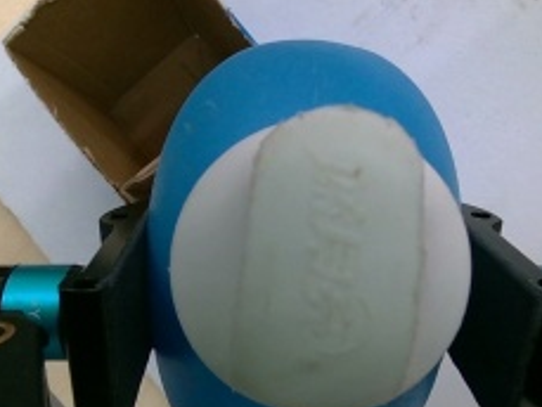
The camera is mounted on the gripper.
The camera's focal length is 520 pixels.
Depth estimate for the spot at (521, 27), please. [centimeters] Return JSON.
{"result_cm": 41.1}
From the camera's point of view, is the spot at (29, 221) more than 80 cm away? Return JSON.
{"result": false}
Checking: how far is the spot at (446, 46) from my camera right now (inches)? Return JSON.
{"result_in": 16.3}
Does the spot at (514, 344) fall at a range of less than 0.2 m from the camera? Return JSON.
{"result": true}
